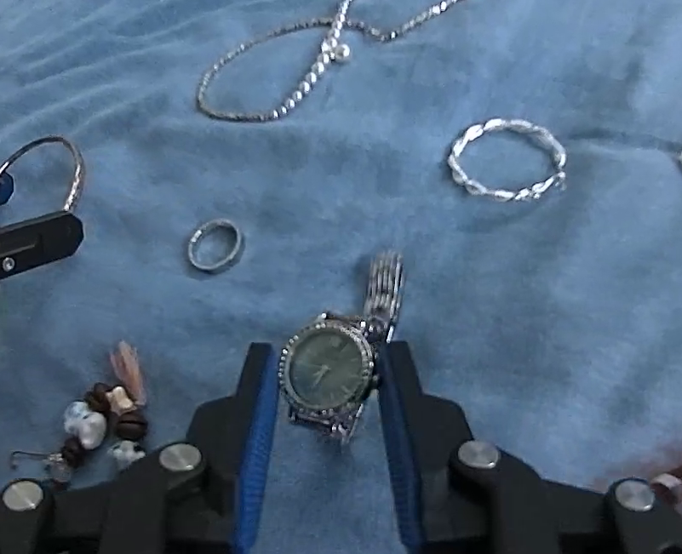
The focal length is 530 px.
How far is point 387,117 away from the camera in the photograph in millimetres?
185

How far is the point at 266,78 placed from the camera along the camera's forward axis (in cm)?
21.5

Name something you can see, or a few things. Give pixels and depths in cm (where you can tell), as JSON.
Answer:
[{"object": "silver watch", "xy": [328, 380], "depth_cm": 11.8}, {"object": "silver chain necklace", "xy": [336, 40]}, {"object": "twisted bracelet", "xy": [507, 159]}]

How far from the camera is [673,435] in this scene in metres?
0.11

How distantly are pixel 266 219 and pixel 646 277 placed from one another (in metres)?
0.12

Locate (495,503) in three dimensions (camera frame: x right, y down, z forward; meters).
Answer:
(0.022, 0.033, 0.069)

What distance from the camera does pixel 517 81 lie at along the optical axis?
0.18 m

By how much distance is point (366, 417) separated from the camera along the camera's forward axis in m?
0.14

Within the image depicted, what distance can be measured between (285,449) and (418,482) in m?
0.07

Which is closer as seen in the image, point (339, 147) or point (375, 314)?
point (375, 314)

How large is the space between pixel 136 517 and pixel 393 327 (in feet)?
0.32

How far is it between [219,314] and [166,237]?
0.142ft

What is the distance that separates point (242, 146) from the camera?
0.651 feet

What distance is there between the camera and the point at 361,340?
119mm

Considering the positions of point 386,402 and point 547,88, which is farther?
point 547,88

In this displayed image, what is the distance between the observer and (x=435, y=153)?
17.2 centimetres

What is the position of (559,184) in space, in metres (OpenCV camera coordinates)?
(0.069, -0.028, 0.153)

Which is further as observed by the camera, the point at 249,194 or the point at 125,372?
the point at 249,194
